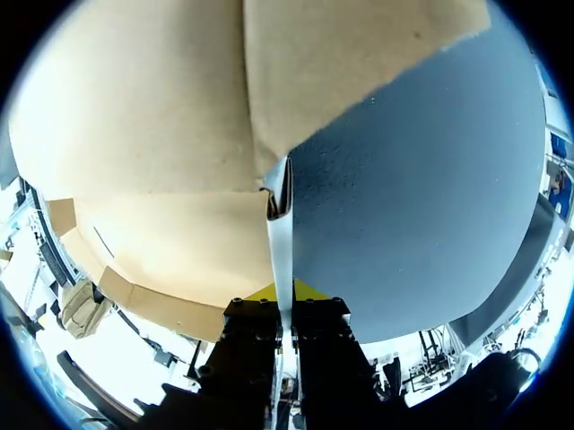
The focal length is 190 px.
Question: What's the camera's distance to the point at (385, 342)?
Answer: The distance from the camera to the point at (385, 342) is 1.694 m.

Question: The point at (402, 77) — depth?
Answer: Along the camera's viewing axis, the point at (402, 77) is 0.080 m out.

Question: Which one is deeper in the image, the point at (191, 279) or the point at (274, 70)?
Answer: In this photo, of the point at (274, 70) and the point at (191, 279), the more distant one is the point at (191, 279).

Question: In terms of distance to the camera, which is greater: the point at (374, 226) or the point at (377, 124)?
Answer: Checking the point at (374, 226) against the point at (377, 124), the farther from the camera turns out to be the point at (374, 226).

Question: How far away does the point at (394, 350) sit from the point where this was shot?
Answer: The distance between the lens and the point at (394, 350) is 1.847 m.

